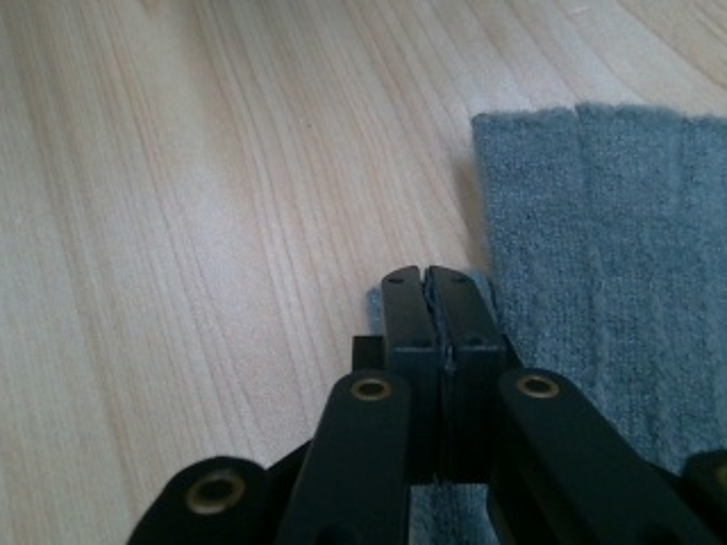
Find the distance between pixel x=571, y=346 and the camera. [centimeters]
9.4 cm

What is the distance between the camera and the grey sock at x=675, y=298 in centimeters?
10.7 cm

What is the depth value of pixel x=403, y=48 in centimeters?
13.4 cm

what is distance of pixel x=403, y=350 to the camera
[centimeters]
7.4 cm

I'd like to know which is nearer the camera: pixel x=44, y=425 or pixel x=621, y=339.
pixel x=621, y=339

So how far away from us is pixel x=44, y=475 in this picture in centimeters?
11.8 cm

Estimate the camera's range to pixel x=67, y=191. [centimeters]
13.4 cm

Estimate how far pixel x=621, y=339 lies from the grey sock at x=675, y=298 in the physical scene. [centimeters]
2.0 cm

